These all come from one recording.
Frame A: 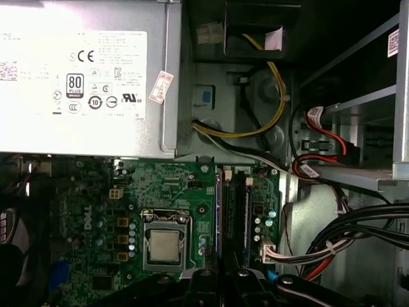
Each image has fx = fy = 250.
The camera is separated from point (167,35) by 0.12m.
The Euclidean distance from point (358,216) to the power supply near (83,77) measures 0.22m.
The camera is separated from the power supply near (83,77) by 0.12m.
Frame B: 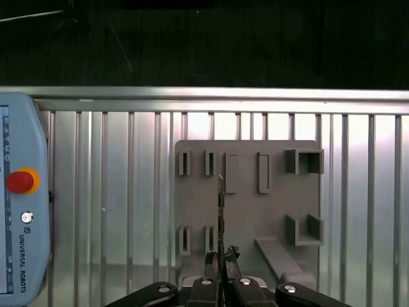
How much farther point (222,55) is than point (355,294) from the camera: 0.78m.
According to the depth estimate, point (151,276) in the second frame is 0.37m from the camera.
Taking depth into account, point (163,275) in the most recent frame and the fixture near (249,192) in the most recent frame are 0.18m apart.
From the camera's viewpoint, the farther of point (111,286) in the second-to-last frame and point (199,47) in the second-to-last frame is point (111,286) in the second-to-last frame.
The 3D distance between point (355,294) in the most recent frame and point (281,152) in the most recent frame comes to 0.24m.
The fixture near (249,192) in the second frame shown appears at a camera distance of 0.37m.
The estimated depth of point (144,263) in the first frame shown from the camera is 0.26m.
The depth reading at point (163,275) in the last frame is 0.37m.
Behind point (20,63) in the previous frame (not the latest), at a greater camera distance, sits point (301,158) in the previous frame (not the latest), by 0.10m.
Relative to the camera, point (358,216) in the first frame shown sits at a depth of 0.20m.
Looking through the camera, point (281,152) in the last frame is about 0.37m away.
